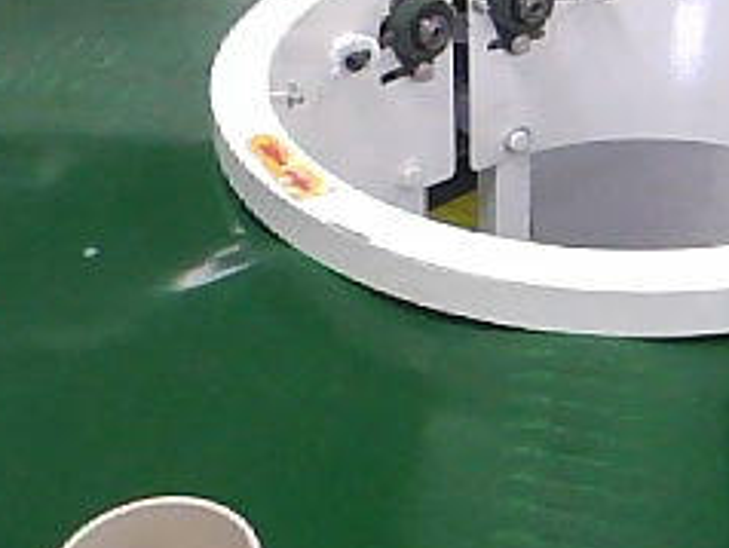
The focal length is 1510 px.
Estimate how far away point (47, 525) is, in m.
0.736
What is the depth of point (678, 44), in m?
1.401
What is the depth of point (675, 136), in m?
1.439
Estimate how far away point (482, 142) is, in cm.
140.2
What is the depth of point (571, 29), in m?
1.392
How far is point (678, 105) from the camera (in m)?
1.426
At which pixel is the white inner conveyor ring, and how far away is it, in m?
(577, 117), 1.427 m
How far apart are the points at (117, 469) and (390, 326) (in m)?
0.180
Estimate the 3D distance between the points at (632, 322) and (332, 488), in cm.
19.3
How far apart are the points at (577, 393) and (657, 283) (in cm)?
7.9
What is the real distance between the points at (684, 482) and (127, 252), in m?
0.393
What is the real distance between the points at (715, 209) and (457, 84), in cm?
116.4
